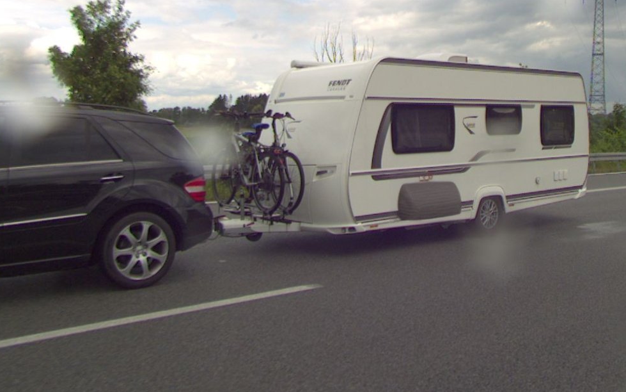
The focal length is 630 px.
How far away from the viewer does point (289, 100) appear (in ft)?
26.2

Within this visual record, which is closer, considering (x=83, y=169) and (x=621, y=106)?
(x=83, y=169)

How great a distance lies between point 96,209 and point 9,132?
1.00 metres

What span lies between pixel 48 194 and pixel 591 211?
953 cm

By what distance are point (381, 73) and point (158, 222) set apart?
11.3ft

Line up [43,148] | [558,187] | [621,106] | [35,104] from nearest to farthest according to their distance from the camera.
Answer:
[43,148] < [35,104] < [558,187] < [621,106]

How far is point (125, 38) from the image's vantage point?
20.4 meters

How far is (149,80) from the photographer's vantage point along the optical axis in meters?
20.9

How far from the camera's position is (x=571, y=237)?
883 cm

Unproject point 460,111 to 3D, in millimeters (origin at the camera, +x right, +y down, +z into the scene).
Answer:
(2118, -1160, 8892)

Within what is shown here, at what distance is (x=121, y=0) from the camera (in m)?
20.4

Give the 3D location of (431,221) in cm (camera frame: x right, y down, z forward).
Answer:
(170, 34, 903)

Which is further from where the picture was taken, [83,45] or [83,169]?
[83,45]

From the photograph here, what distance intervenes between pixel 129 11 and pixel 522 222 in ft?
49.2

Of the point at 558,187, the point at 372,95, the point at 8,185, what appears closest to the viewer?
the point at 8,185

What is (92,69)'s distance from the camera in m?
20.6

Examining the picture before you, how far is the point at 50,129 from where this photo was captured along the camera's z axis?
20.2ft

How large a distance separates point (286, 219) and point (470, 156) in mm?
2799

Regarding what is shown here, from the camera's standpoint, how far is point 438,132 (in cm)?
861

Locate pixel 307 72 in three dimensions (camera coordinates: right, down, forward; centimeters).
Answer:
(-8, -184, 975)

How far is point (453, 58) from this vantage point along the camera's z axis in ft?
32.4

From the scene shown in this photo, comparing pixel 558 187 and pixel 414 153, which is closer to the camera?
pixel 414 153

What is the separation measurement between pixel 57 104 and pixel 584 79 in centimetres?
849
